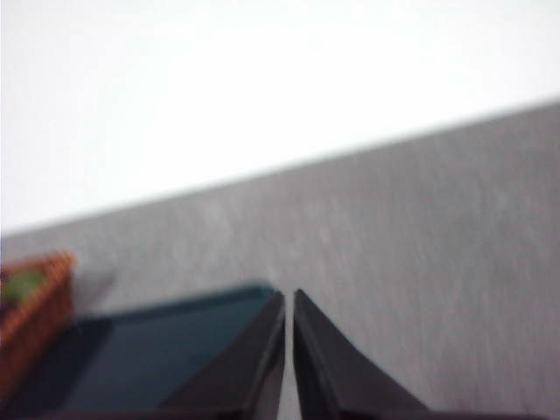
1. So how far away from us is the tray at (158, 351) in this picture? No need to be exact.
Approx. 38 cm.
2. Judge whether the point at (537, 171) lies more than 20 cm away from the camera. (Y/N)
Y.
3. Depth difference? the point at (409, 101) vs. the point at (497, 234). No need to be exact.
Approx. 27 cm.
4. Tell me which of the point at (544, 168) and the point at (258, 104) sits nearer to the lens.
The point at (544, 168).
5. Camera distance of the point at (372, 113)? No need to be exact.
Approx. 69 cm.
6. Find the distance between the point at (372, 179) and the camera. No need to be exact.
Approx. 60 cm.
